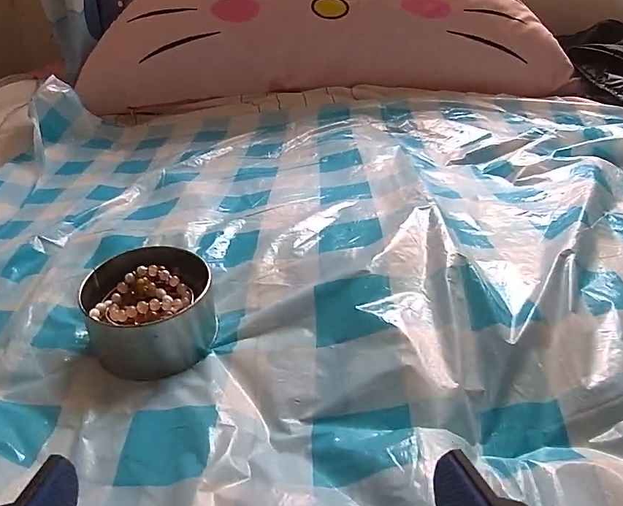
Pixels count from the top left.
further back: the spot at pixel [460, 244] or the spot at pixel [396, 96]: the spot at pixel [396, 96]
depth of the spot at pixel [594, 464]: 18.5 centimeters
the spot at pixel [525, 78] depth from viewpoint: 82.3 centimeters
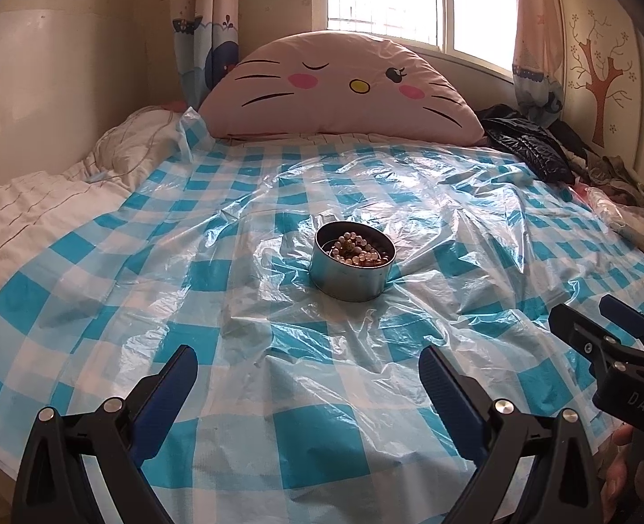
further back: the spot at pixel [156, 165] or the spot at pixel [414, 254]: the spot at pixel [156, 165]
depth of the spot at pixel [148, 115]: 66.1 centimeters
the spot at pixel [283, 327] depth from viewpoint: 25.5 centimeters
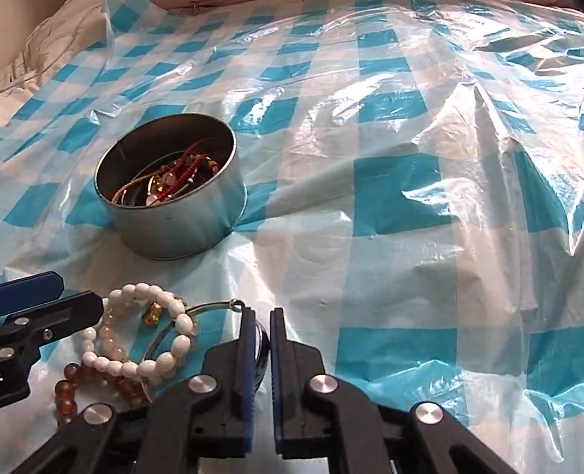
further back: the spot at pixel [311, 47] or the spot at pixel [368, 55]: the spot at pixel [311, 47]
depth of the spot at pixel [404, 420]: 7.0 centimeters
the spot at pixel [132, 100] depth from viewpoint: 37.1 centimeters
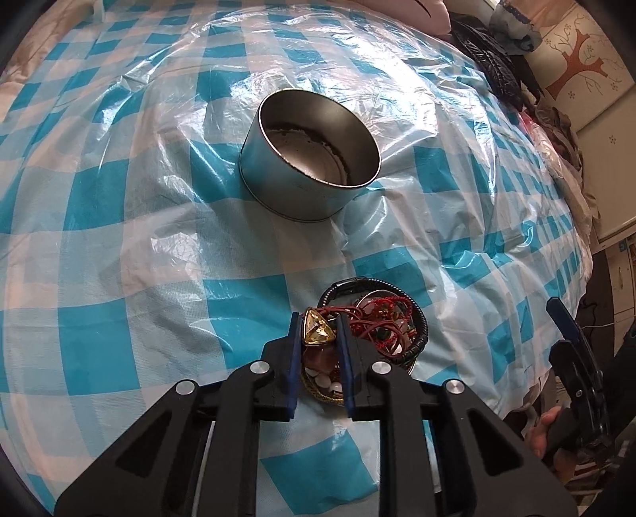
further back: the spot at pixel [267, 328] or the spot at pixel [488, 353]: the spot at pixel [488, 353]
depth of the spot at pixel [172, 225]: 13.6 centimeters
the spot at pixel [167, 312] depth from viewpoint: 11.7 centimeters
